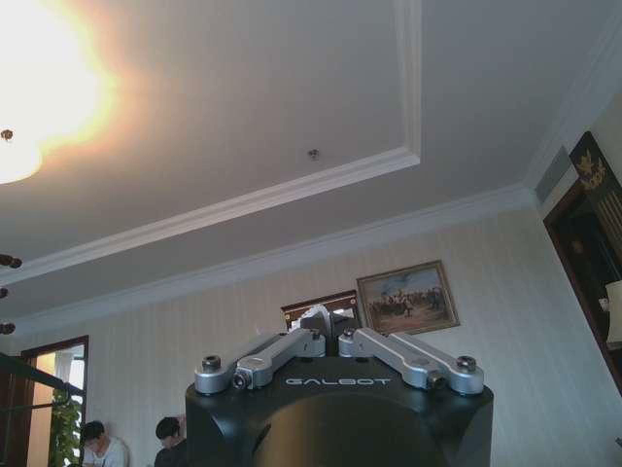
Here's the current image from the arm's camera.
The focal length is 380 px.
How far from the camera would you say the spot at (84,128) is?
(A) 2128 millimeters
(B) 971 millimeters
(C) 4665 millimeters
(A)
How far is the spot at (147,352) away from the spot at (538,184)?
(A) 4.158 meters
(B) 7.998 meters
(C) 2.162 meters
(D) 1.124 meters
(A)
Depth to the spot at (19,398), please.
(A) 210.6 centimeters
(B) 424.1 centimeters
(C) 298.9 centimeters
(B)
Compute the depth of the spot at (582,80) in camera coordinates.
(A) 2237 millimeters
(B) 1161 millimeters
(A)
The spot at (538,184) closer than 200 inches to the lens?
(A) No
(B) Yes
(B)
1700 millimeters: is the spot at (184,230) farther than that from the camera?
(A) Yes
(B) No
(A)
